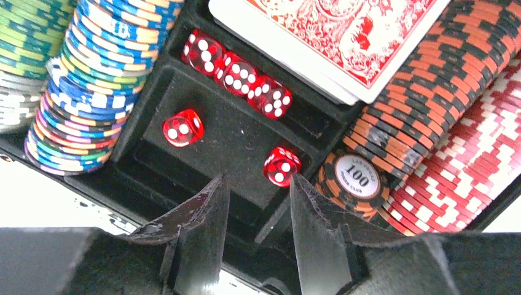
the dice at pixel (203,50) width, estimated: 2.1 centimeters
grip width for the red die at pixel (183,129): 2.2 centimeters
